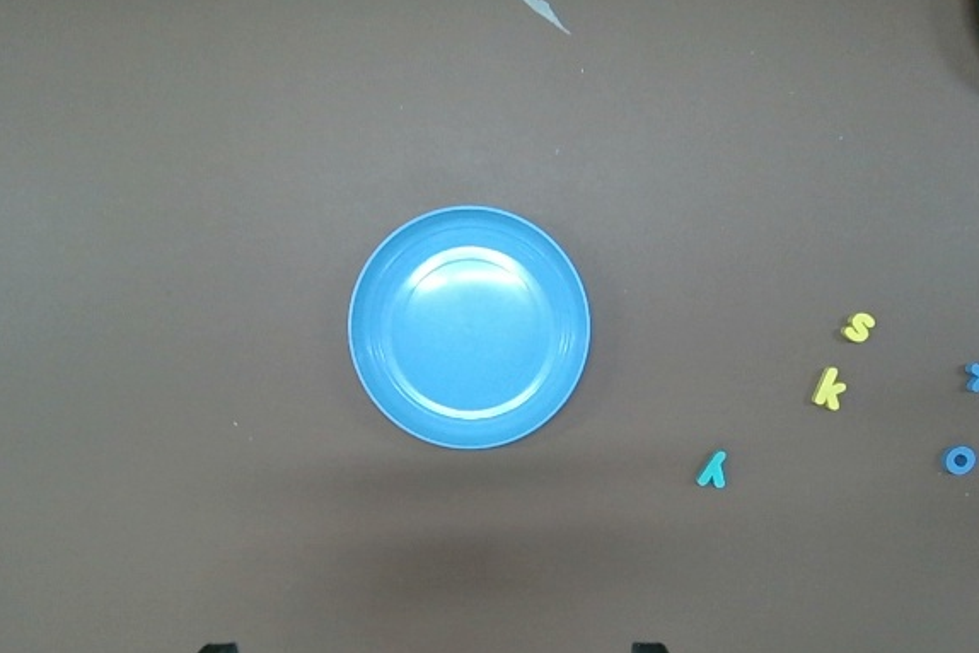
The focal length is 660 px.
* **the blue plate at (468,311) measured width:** 20 cm
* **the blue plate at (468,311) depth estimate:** 56 cm
